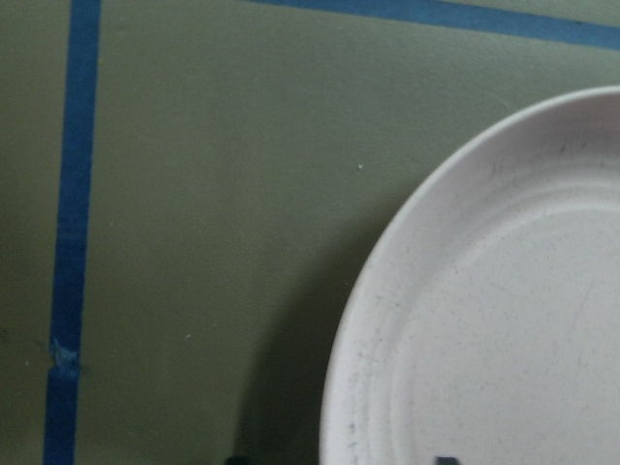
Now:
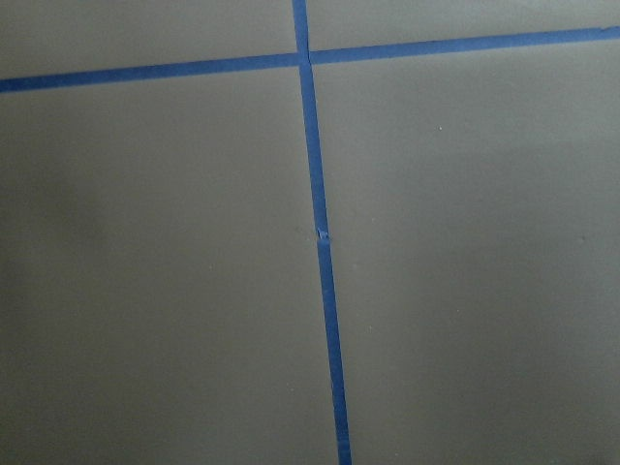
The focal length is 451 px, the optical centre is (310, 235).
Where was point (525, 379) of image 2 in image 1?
out of view
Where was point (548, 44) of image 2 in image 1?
[580, 47]
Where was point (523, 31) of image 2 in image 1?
[538, 15]
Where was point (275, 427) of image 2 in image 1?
out of view
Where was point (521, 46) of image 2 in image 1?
[532, 40]
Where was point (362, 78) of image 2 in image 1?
[215, 37]
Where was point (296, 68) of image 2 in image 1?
out of view
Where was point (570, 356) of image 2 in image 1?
out of view
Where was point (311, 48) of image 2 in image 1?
out of view
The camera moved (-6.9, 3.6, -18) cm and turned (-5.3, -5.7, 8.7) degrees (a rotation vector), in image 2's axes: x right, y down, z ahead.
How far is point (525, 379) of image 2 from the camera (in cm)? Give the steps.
Same point in image 1: out of view, so can't triangulate
Depth ≈ 36.1 cm
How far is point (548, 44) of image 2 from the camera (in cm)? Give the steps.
Same point in image 1: (580, 47)
Lens distortion: small
Without the rotation = (580, 47) rotated by (5.3, 5.7, -8.7) degrees = (621, -67)
Disparity in y = -67 − 44 = -111 px
Pixels from centre = -67 − 235 = -302 px
Depth = (focal length × move down − pixels from centre × move ahead) ÷ disparity = (451 × 3.6 − (-302) × (-18)) ÷ (-111) = (1623.6 − 5436) ÷ (-111) = -3812.4 ÷ (-111) = 34.3 cm
